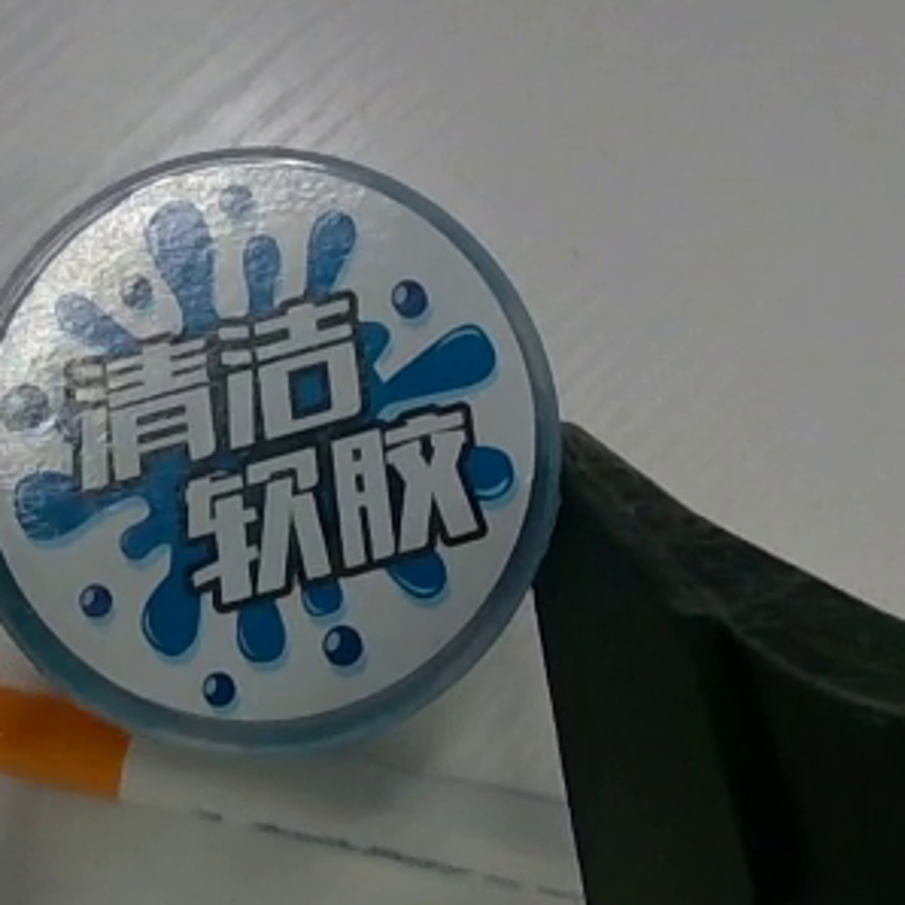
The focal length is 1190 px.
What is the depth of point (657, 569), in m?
0.094
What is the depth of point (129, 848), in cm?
17.6
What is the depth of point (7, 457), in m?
0.118
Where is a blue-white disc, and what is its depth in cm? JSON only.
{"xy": [259, 420], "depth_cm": 12.0}
